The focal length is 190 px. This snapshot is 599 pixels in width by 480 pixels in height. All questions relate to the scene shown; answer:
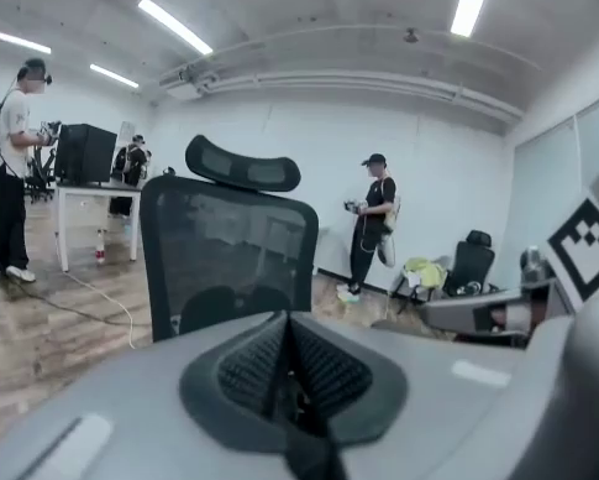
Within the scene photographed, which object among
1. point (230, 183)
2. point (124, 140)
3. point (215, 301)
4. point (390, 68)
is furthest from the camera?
point (124, 140)

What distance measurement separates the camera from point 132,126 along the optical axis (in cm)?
355.6

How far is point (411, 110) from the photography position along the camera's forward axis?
2.161 meters

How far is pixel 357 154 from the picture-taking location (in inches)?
98.16

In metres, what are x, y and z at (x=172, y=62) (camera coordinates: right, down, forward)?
(-2.708, -3.813, 2.420)

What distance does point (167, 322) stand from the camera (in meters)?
0.347

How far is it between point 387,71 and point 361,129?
3.515 feet

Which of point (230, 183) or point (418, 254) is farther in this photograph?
point (418, 254)

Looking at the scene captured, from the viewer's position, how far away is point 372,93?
7.540 feet

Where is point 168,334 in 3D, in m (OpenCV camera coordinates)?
(-0.287, 0.222, 0.344)

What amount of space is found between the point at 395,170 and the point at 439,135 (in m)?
0.850

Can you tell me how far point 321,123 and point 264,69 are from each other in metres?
1.601

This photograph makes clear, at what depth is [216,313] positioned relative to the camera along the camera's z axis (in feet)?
1.388

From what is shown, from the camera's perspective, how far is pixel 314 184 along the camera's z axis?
2741 mm

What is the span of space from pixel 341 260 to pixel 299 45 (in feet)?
11.489

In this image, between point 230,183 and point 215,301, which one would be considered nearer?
point 215,301

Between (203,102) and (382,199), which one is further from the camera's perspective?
(203,102)

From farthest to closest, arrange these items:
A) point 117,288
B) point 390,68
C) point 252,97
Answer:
point 252,97 → point 390,68 → point 117,288

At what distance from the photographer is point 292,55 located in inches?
90.90

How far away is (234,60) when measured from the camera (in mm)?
2402

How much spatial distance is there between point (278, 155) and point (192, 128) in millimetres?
2521

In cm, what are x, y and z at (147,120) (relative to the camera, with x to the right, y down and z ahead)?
(-451.9, -349.9, 383.1)

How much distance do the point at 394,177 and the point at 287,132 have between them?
1.830 m
